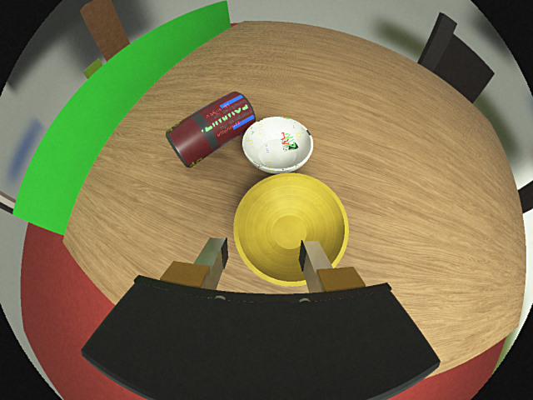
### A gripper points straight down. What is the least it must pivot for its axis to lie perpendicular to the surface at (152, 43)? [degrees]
90

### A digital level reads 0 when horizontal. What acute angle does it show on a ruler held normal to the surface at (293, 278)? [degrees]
37

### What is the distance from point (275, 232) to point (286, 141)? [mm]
137

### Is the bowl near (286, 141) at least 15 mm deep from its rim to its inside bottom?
yep

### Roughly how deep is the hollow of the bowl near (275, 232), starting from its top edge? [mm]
34

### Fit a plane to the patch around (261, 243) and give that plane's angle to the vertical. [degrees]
51

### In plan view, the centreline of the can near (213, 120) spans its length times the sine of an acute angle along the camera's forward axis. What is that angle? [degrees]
38

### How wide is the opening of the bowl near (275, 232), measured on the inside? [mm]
114

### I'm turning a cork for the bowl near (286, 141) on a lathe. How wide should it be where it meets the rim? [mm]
88

